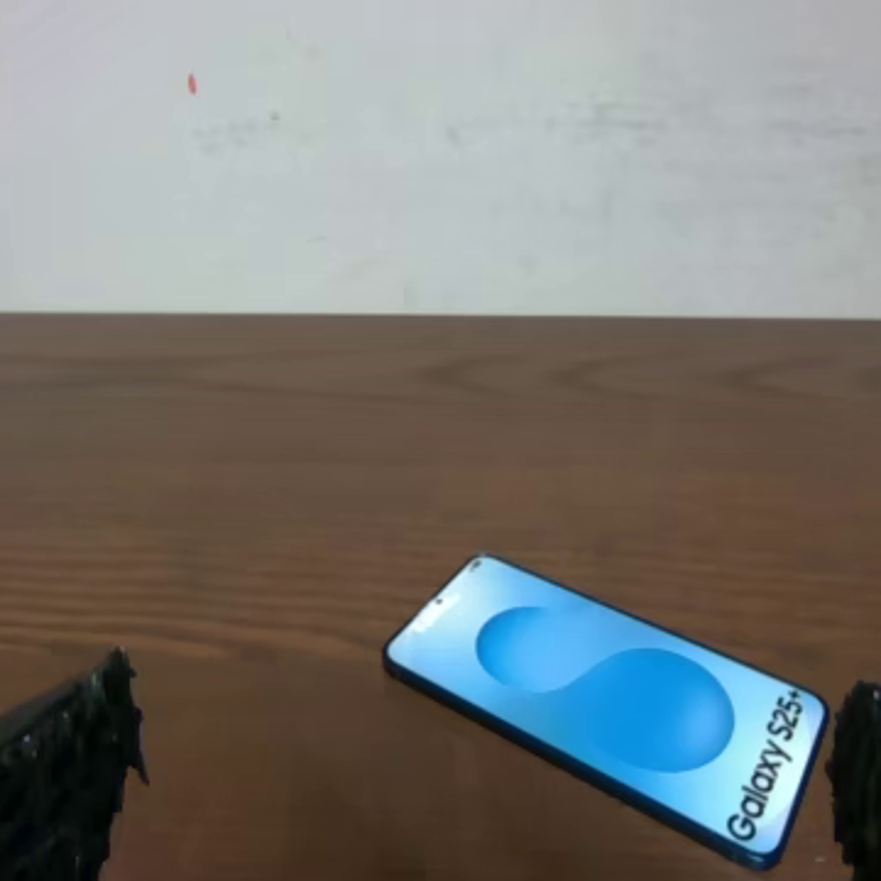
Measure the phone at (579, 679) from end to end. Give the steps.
Actual span ≈ 15.5 cm
Opposite edges: (427, 603), (801, 790)
Apparent span = sqrt((801 - 427)^2 + (790 - 603)^2) = 418 px
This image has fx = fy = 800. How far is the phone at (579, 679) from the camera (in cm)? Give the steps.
Depth = focal length * actual span / apparent span = 800 * 15.5 / 418 = 29.7 cm
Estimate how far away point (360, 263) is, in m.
0.595
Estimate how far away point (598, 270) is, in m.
0.598
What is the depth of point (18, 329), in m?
0.586
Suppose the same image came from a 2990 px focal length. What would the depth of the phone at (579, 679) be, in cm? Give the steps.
Depth = focal length * actual span / apparent span = 2990 * 15.5 / 418 = 110.9 cm
